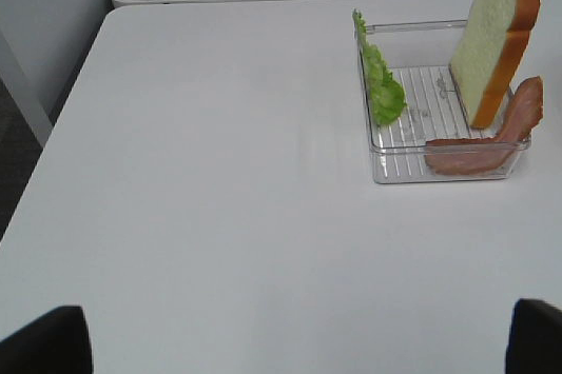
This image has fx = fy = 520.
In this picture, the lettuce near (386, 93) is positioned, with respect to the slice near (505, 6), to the left.
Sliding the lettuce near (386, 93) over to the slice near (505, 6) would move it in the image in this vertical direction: up.
